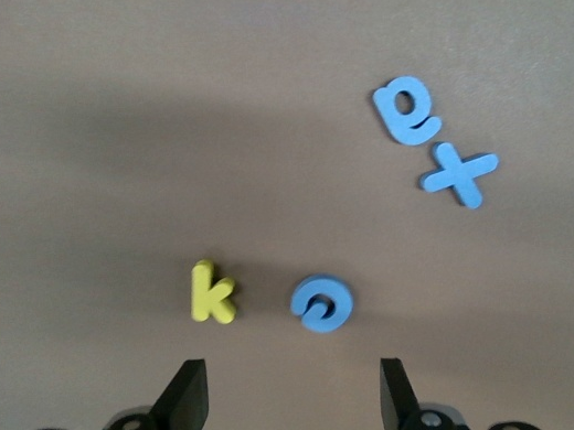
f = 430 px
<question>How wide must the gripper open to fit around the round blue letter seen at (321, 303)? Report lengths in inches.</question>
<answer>1.3 inches.</answer>
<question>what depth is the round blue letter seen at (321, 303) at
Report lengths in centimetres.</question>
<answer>23.0 centimetres.</answer>
